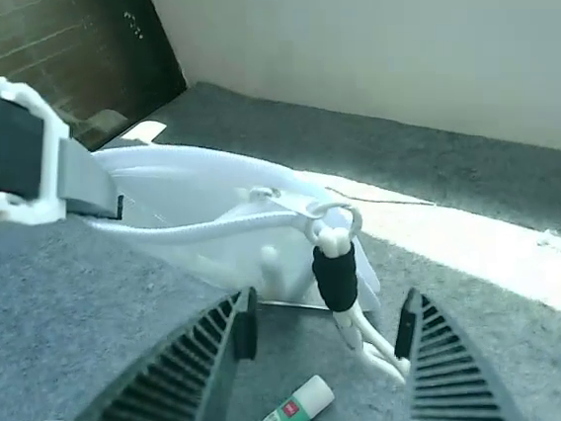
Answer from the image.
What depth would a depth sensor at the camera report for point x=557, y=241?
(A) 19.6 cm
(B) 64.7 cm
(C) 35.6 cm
(C)
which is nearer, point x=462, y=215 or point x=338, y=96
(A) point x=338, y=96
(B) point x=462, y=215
(B)
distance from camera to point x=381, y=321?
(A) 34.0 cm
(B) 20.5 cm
(A)
